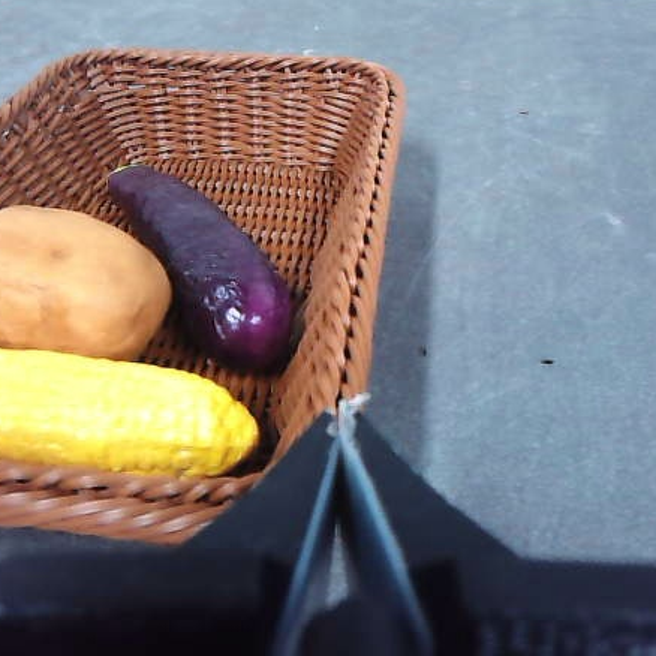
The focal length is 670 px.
Q1. With respect to the wicker basket at pixel <288, 140>, does the potato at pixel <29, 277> appear down or up in the frame?
(A) up
(B) down
A1. (B) down

Q2. is the potato farther from the camera than the wicker basket at pixel <288, 140> or closer? pick one please
(A) farther
(B) closer
A2. (B) closer

Q3. Direction in the image for moving the eggplant to the wicker basket at pixel <288, 140>? Pick up or down.
(A) up
(B) down
A3. (A) up

